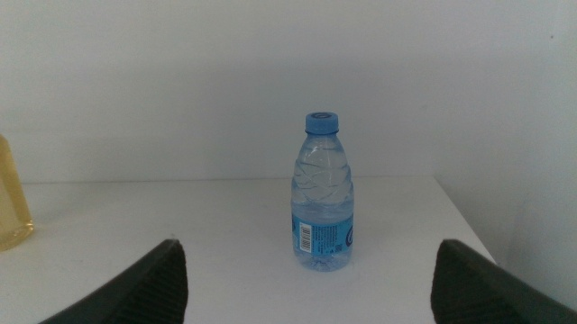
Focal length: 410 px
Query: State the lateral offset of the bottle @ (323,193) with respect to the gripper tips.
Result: Right by 2.7 cm.
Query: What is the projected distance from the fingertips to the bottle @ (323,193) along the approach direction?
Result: 25.9 cm.
